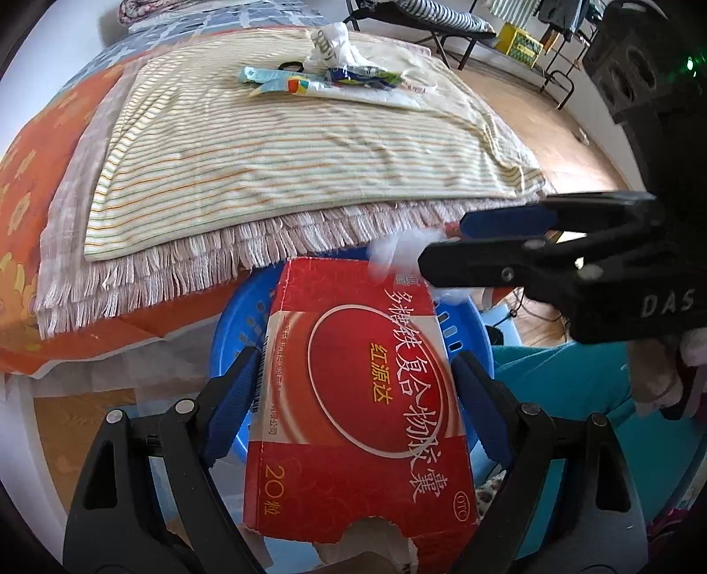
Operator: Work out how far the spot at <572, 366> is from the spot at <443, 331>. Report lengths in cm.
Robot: Around 16.0 cm.
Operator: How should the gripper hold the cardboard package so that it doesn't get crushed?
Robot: Grip it by its two long sides with gentle, even pressure, just enough to stop it slipping.
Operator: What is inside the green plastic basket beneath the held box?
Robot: The plastic basket beneath the held box is blue, not green.
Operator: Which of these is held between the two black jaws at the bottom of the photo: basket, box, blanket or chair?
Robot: Box
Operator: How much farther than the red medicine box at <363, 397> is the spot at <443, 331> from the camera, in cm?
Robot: Around 19.5 cm.
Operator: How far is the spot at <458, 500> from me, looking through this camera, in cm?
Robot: Around 6.6 cm.
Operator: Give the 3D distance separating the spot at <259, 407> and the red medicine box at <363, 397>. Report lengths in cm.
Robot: Around 4.0 cm.
